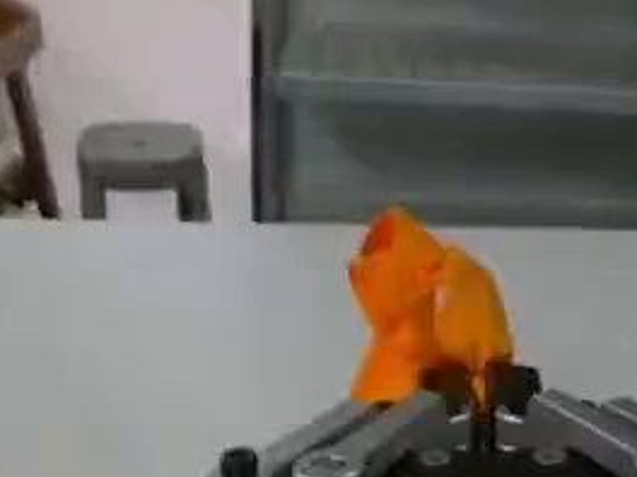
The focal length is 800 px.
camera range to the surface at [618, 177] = 170.6 centimeters
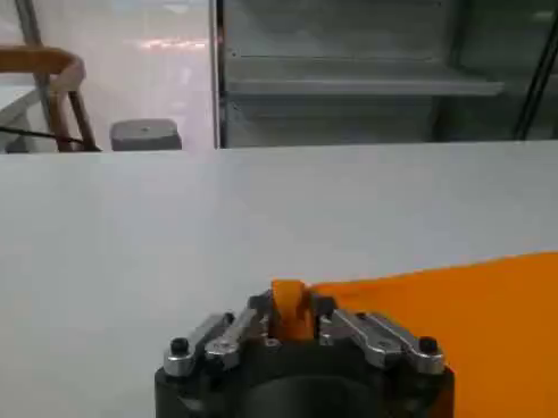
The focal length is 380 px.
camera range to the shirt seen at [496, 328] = 21.9 centimeters
